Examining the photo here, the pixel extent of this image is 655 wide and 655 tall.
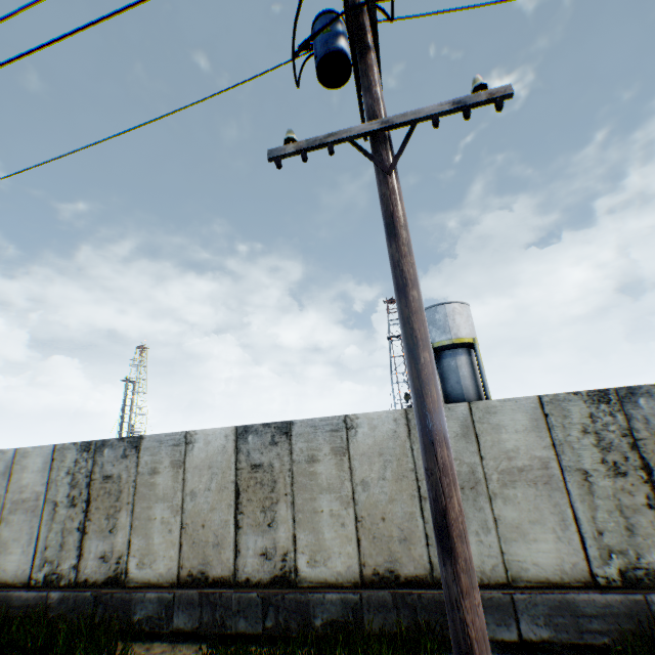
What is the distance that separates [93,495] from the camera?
24.6ft

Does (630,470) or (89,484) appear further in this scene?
(89,484)

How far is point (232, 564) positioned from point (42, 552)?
4.69 meters

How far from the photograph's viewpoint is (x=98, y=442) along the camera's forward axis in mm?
7906

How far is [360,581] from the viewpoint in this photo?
19.0 ft

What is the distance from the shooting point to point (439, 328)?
24344 mm

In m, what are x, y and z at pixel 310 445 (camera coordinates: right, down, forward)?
(-0.35, 2.43, 6.73)

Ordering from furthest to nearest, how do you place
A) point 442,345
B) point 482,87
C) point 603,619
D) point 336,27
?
point 442,345, point 603,619, point 336,27, point 482,87

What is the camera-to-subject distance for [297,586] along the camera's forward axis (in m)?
6.00

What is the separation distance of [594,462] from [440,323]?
19395 millimetres

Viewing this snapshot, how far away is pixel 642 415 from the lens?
5.61 m

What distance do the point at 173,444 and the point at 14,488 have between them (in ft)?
14.5

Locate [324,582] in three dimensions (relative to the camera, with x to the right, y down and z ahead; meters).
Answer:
(-0.05, 4.61, 5.92)

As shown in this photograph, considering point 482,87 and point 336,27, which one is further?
point 336,27

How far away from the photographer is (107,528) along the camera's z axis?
7176 mm

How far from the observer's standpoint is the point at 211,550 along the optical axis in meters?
6.54

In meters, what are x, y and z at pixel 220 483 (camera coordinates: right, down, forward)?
(-2.26, 3.29, 6.91)

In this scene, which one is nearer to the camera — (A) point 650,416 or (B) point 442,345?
(A) point 650,416

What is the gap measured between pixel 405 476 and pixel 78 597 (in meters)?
7.26

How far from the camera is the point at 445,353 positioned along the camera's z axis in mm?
24125

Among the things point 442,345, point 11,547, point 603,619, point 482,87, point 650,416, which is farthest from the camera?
point 442,345

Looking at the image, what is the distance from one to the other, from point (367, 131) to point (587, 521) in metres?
6.72

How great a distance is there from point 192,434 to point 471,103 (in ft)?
25.1
